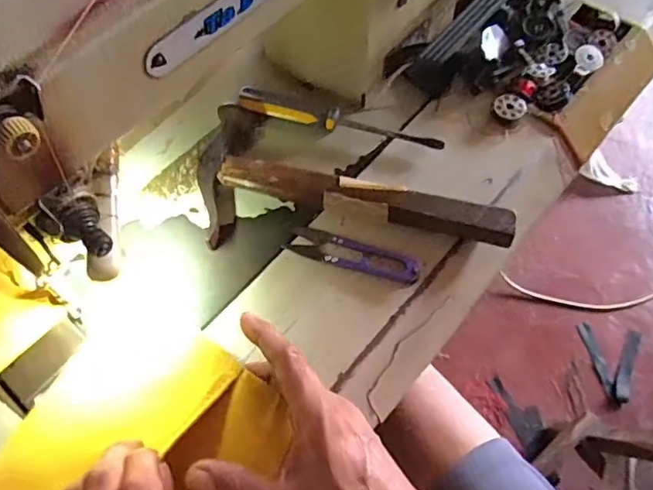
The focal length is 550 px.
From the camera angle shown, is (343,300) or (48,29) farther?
(343,300)

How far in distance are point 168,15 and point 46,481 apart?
0.280 m

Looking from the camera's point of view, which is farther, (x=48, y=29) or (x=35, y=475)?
(x=35, y=475)

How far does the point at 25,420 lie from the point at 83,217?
0.166 meters

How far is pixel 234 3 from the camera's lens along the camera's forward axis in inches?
10.64

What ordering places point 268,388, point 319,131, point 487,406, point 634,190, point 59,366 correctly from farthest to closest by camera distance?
point 634,190, point 487,406, point 319,131, point 59,366, point 268,388

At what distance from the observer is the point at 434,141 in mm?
449

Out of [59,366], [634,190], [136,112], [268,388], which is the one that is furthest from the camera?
[634,190]

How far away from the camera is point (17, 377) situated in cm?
37.0

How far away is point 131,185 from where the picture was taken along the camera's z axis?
0.436 meters

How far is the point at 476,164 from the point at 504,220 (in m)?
0.066

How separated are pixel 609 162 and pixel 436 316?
1165mm

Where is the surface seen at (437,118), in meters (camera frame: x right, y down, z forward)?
(0.093, -0.108, 0.469)

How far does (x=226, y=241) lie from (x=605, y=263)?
43.07 inches

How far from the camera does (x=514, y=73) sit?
47.8 cm

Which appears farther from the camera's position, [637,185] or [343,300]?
[637,185]

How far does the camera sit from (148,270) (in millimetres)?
404

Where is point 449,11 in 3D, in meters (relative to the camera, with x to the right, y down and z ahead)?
(0.107, -0.206, 0.484)

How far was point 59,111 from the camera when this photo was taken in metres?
0.233

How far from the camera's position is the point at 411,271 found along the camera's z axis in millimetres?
402

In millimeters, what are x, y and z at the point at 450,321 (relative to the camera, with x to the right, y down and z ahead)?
(90, 55, 415)

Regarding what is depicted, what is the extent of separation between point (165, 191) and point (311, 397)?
22.4 cm

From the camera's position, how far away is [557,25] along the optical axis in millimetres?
504
